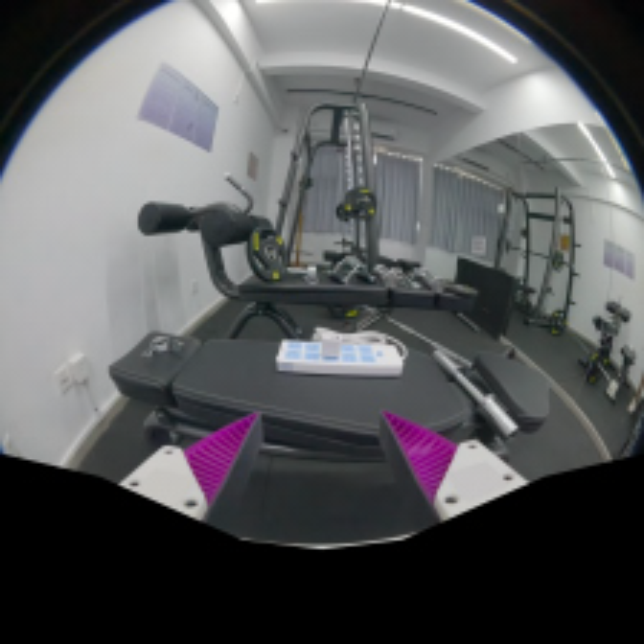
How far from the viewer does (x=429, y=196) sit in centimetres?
419.5

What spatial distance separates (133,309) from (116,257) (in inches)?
12.36

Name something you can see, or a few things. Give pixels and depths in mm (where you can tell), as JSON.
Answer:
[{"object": "white rectangular power strip", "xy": [340, 355], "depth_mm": 598}, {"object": "white cable", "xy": [403, 346]}, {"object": "counter", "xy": [303, 403], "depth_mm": 467}]

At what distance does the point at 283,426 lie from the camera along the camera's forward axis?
1.450ft

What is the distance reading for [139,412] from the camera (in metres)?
0.944

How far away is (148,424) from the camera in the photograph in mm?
618

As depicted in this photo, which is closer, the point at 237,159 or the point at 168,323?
the point at 168,323

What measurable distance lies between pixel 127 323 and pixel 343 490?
1.274m

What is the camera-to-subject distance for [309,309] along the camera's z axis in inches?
103.79

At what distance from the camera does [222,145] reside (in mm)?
1714

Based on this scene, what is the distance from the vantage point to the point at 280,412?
1.452 ft

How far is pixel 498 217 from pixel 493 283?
341.3 centimetres

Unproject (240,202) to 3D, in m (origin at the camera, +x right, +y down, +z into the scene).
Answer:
(-0.948, -1.364, 2.566)

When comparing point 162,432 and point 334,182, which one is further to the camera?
point 334,182

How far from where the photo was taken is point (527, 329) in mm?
2595

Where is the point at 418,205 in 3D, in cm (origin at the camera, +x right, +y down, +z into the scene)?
(189.9, -228.6, 435.4)

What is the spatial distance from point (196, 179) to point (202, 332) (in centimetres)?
119.8

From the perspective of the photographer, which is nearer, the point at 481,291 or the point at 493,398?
the point at 493,398
